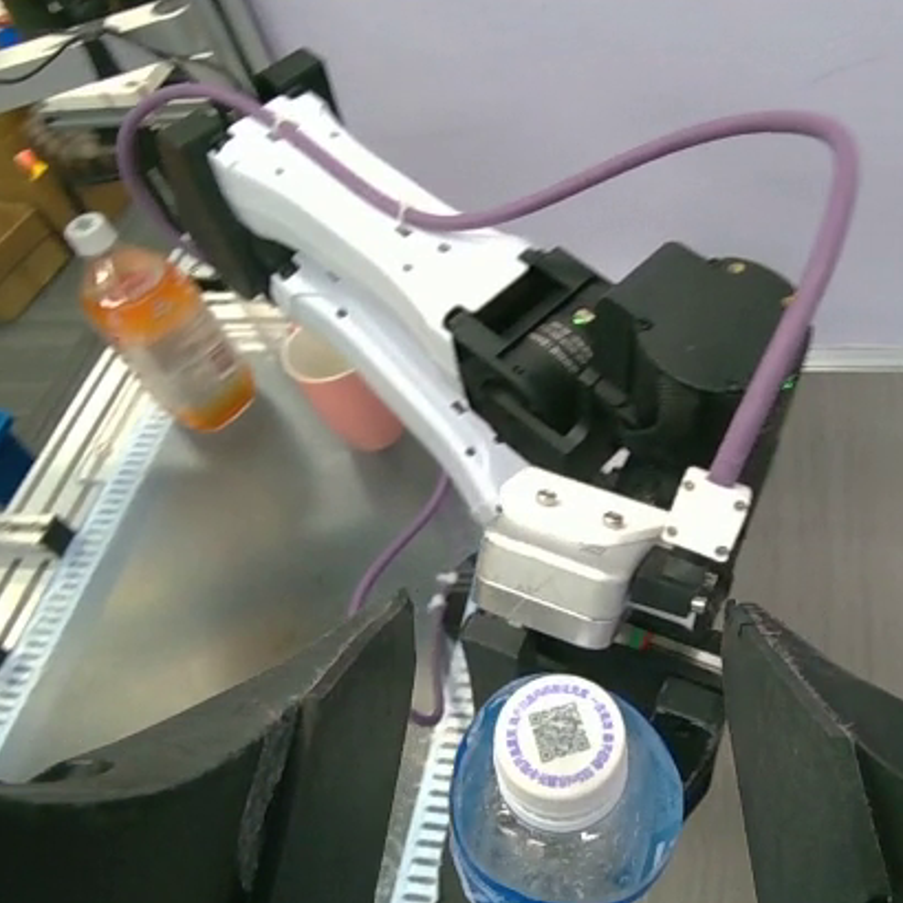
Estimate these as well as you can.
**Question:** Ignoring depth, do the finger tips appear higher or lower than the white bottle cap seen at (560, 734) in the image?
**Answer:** Higher

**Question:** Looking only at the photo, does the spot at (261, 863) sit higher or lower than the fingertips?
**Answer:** Lower

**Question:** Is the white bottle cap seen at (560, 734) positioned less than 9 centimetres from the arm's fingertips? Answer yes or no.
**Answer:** Yes

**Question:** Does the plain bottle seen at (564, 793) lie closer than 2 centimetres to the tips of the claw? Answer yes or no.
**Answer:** No

